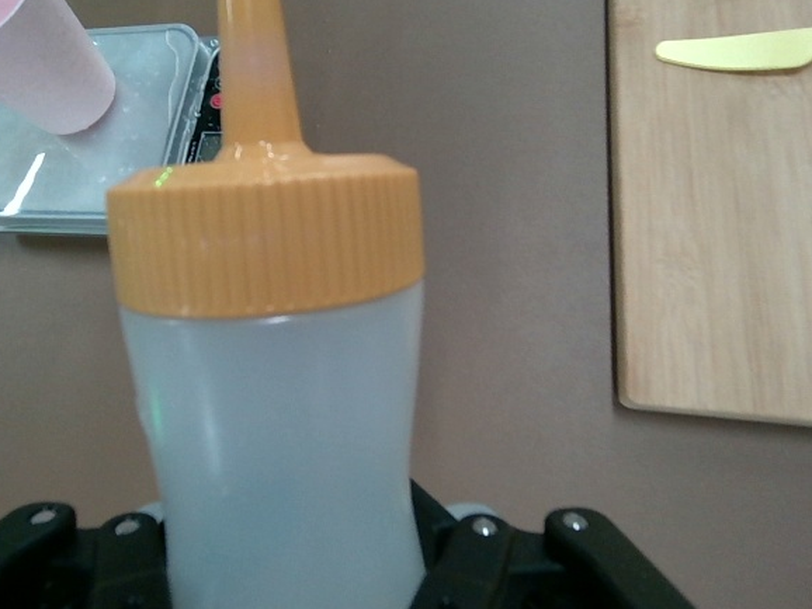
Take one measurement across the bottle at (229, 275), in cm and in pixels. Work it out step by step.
True size ≈ 4.5 cm
Endpoints: (114, 275), (422, 275)
Size in the image = 422 − 114 = 308 px
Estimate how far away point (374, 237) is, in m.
0.07
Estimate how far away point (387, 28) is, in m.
0.37
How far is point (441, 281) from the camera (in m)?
0.30
